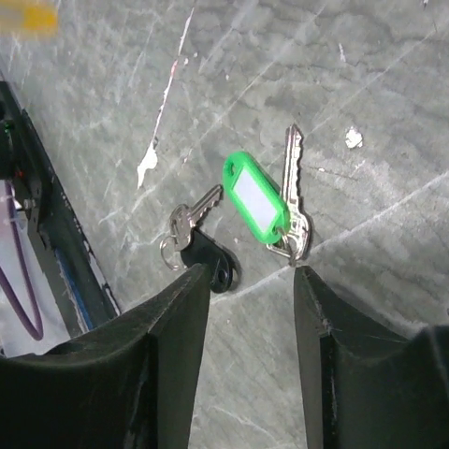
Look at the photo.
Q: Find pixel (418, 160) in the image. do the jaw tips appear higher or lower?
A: Lower
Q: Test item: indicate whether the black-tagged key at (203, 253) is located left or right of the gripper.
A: left
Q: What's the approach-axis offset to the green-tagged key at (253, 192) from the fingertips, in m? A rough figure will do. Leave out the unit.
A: 0.04
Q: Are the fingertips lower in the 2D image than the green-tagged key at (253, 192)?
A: Yes
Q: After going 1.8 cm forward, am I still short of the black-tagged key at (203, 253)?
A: Yes
